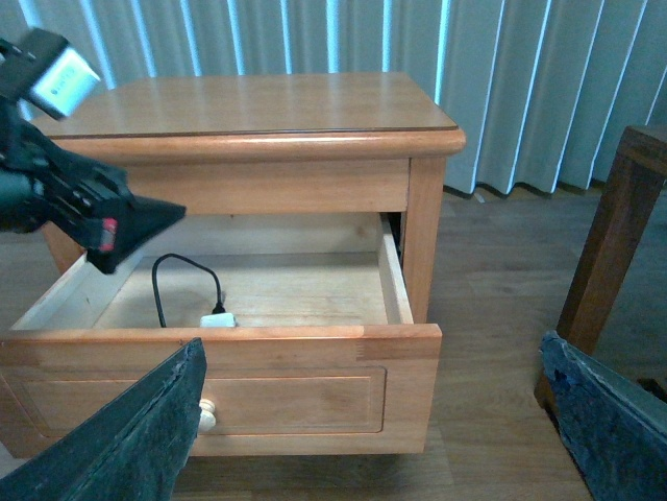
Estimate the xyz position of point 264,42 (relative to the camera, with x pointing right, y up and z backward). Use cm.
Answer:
(-19.4, 59.0, -114.3)

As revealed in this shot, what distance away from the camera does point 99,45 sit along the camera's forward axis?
113.6cm

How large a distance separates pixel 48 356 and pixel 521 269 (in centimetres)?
101.0

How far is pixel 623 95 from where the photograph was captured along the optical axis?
1233 millimetres

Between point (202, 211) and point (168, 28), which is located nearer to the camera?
point (202, 211)

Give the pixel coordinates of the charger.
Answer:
[218, 320]

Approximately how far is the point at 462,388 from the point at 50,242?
0.673 m

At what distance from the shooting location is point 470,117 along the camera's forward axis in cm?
126.1

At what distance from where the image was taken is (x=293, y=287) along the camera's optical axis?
52.6cm

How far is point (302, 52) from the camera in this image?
3.789 feet

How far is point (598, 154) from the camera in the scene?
1.343 m

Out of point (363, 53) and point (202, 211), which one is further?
point (363, 53)

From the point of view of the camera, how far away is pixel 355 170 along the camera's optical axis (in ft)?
1.421

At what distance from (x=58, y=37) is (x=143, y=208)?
0.119 metres

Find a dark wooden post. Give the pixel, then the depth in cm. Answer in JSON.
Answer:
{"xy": [615, 240], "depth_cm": 53.9}

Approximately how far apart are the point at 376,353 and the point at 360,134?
0.218 metres

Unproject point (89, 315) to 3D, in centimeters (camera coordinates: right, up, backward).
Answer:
(-27.3, -6.7, -45.8)

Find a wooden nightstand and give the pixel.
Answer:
(250, 104)

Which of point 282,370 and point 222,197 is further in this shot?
point 222,197

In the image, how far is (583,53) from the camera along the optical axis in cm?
113.4
